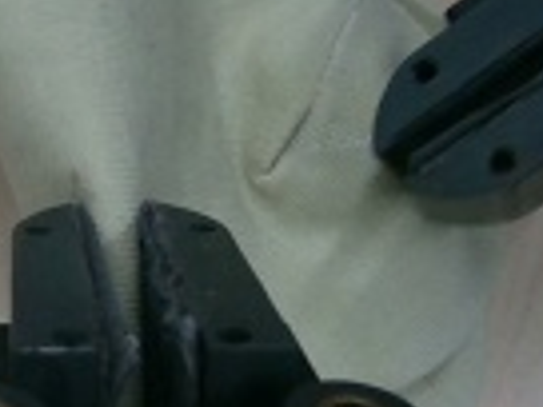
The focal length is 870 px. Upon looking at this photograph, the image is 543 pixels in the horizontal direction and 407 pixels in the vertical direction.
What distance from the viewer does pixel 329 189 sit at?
0.128 m

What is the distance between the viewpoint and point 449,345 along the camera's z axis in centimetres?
14.8

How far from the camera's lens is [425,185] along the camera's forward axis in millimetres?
114

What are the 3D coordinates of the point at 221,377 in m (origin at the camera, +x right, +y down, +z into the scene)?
(-0.004, 0.014, 0.072)

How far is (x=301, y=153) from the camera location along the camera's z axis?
0.127 meters

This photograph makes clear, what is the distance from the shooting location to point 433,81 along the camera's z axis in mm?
115

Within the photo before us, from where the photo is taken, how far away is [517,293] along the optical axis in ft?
0.552

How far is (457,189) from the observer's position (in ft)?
0.365

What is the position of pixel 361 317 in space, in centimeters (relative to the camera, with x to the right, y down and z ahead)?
(1.2, 1.6, 13.0)

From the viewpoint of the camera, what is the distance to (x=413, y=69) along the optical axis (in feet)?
0.381

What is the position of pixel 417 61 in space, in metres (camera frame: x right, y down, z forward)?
(0.017, -0.018, 0.116)

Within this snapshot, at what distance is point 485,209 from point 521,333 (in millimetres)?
58

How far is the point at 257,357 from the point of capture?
72mm
